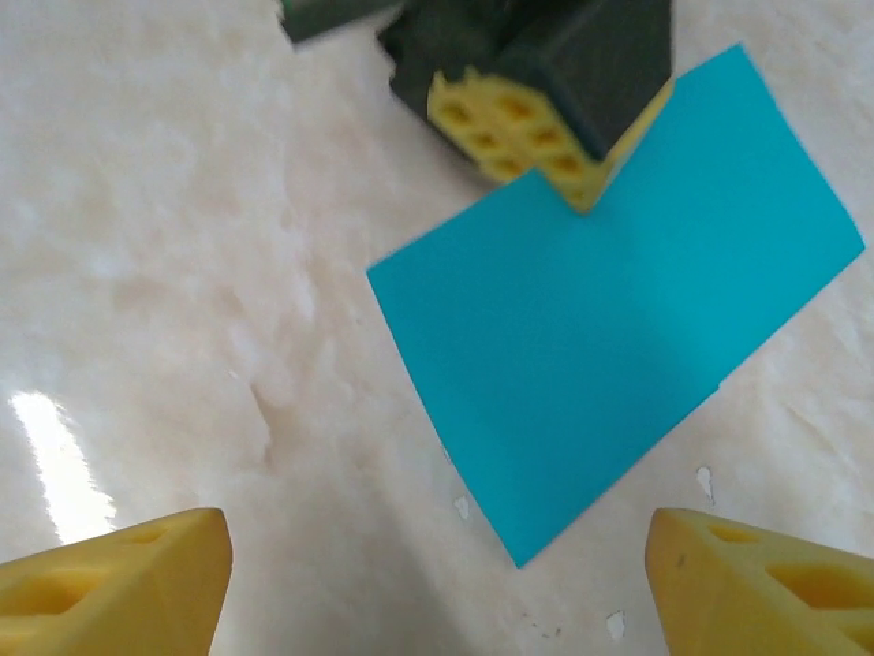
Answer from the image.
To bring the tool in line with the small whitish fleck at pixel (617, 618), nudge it right.
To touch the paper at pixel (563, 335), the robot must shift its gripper 1 inch to the right, 0 inches up and 3 inches forward.
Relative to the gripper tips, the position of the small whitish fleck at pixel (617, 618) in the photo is lower.
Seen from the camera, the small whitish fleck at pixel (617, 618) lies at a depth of 6 inches.
